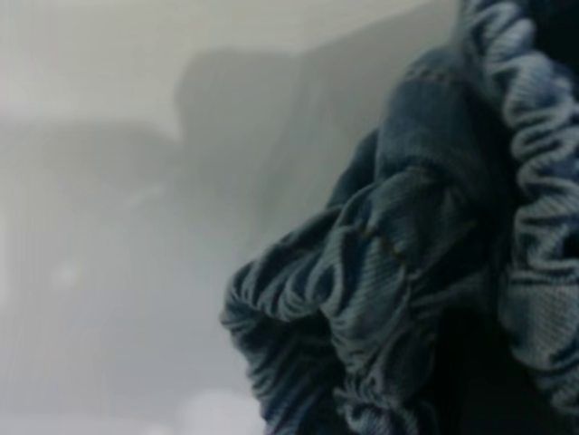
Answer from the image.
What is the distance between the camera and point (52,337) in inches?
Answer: About 9.6 inches
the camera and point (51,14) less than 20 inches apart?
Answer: Yep
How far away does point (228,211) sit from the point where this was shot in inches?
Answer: About 10.7 inches
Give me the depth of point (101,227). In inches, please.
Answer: About 9.8 inches
